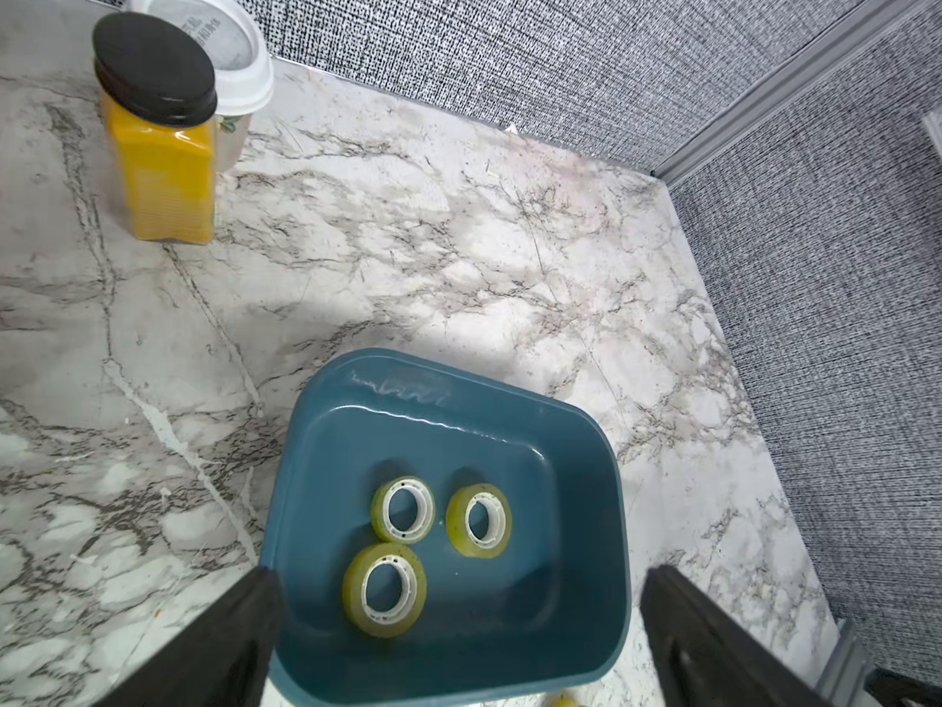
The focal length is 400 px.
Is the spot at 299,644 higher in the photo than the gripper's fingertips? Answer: No.
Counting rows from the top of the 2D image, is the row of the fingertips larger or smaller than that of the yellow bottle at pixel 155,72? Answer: The row number is larger for the fingertips.
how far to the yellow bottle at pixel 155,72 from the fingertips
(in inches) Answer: That's about 8.4 in.
